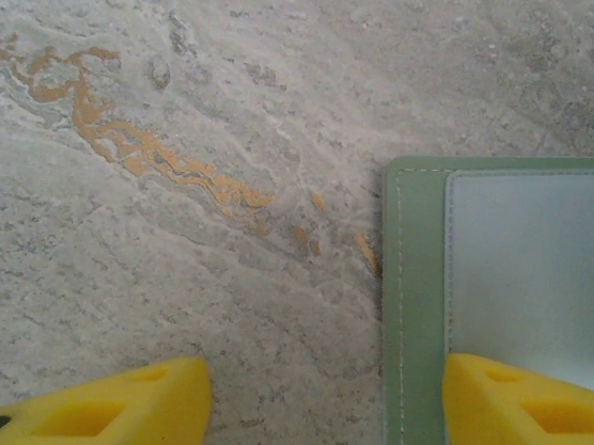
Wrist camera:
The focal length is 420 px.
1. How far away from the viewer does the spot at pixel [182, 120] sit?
99mm
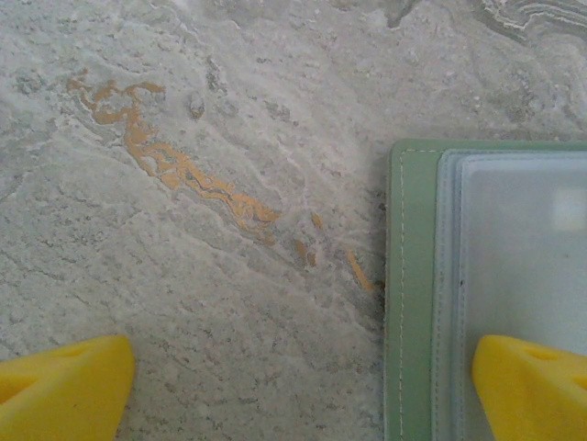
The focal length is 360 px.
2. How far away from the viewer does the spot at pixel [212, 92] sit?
103mm
